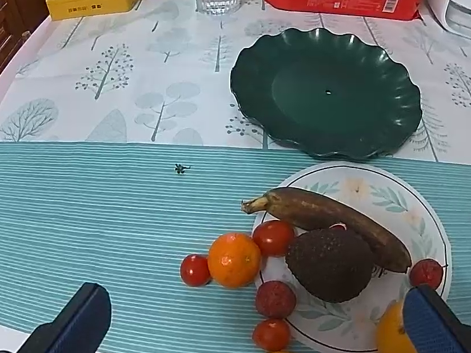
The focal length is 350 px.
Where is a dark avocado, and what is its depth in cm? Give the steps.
Location: (329, 260)
Opposite edges: (313, 295), (346, 230)
Apparent size = √((346 - 313)² + (295 - 230)²) = 73 px
True size ≈ 5.9 cm
Distance from the camera = focal length · true size / apparent size = 350 · 5.9 / 73 = 28.3 cm
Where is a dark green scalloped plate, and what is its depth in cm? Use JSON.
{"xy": [329, 95], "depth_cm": 42.8}
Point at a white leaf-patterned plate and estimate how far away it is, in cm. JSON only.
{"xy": [342, 330], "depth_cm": 27.9}
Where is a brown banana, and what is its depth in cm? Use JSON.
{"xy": [310, 211], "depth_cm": 30.4}
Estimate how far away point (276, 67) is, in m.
0.454
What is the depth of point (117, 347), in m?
0.265
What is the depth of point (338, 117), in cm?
40.7
